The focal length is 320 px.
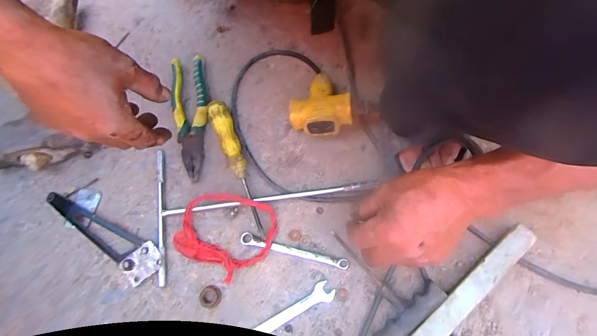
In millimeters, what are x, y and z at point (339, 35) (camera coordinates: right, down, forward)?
(65, -209, 511)

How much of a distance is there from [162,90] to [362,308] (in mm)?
337

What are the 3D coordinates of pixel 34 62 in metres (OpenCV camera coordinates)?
(-0.189, -0.075, 0.231)

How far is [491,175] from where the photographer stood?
11.21 inches

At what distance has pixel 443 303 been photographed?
368 mm

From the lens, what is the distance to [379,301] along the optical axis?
0.388m

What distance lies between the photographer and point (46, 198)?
17.50 inches

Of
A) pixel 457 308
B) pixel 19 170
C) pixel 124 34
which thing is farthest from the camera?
pixel 124 34

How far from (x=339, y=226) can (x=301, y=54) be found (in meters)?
0.278

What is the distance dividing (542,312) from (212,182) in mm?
440

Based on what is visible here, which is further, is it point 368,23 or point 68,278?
point 368,23

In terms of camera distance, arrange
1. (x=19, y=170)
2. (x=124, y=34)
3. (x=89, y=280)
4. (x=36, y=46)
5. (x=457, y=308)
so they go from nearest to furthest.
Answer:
(x=36, y=46), (x=457, y=308), (x=89, y=280), (x=19, y=170), (x=124, y=34)

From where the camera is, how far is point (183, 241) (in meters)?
0.408

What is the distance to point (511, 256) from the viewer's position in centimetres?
38.4

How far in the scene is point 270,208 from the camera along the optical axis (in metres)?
0.425

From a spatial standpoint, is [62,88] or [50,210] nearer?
[62,88]

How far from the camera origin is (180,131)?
17.74 inches

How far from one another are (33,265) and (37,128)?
0.178 meters

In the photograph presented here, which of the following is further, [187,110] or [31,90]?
[187,110]

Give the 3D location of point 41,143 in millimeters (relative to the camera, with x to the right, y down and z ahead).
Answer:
(-334, -31, 420)

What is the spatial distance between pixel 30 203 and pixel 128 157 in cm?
14.2

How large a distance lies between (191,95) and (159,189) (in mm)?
153

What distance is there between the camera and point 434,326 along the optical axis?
360 millimetres
